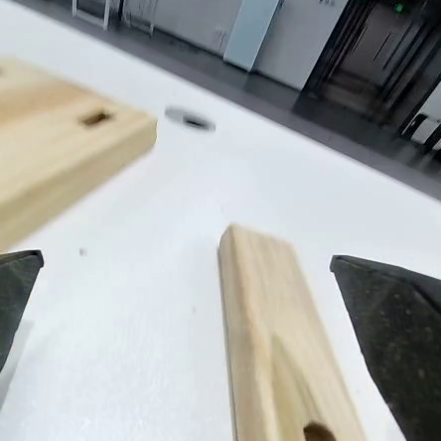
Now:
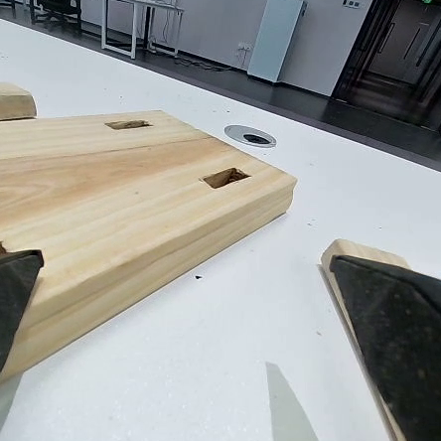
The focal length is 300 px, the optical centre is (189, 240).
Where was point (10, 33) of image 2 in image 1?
out of view
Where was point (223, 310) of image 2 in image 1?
[100, 285]
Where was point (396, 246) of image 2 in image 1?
[302, 234]
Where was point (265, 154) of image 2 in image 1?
[200, 137]
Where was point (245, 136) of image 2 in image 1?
[184, 118]
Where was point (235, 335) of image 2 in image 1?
[105, 309]
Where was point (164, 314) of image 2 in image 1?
hidden
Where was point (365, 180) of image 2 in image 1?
[293, 170]
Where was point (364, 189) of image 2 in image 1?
[289, 179]
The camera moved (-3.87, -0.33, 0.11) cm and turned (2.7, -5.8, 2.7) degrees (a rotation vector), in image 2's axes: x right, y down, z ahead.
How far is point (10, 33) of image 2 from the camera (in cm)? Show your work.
Match in image 1: out of view, so can't triangulate
Depth by eye ≈ 50.1 cm
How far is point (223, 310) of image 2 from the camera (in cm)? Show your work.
Match in image 1: (100, 285)
Lens distortion: small
Without the rotation = (100, 285) rotated by (-2.7, 5.8, -2.7) degrees = (134, 302)
Parallax in x = 134 - 223 = -89 px
Pixels from centre = 134 - 189 = -55 px
Depth = (focal length × move right - pixels from centre × move ahead) / parallax = (300 × (-3.87) - (-55) × 0.11) / (-89) = (-1161 - (-6.05)) / (-89) = -1154.95 / (-89) = 13.0 cm
